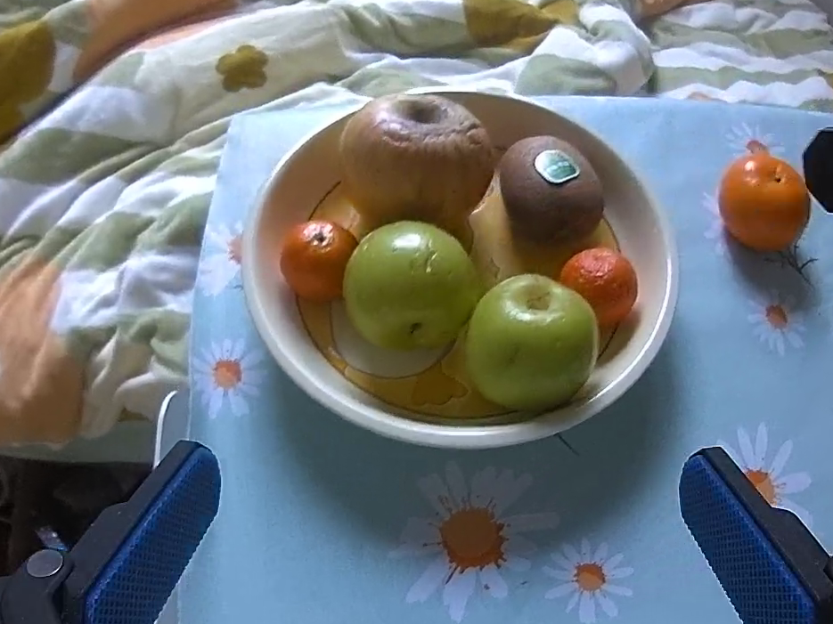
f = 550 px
Question: Which way should the camera turn, right or left, for the kiwi to still be visible after whatever is at the centre of the current view has left the frame?
Answer: right

Question: Which thirds line would the kiwi have to cross the centre of the frame to reach: right or left?
Answer: left

